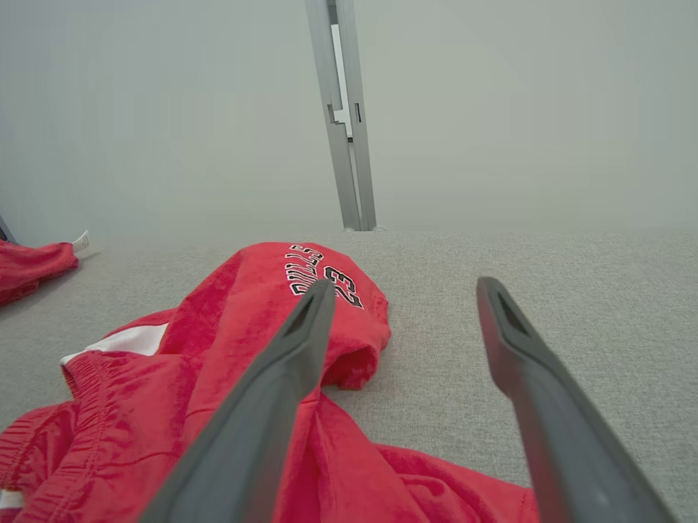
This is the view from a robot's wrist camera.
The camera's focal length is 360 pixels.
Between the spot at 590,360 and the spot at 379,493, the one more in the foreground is the spot at 379,493.
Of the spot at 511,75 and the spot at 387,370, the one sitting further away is the spot at 511,75.
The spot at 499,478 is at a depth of 0.184 m.
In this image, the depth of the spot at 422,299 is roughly 0.320 m.
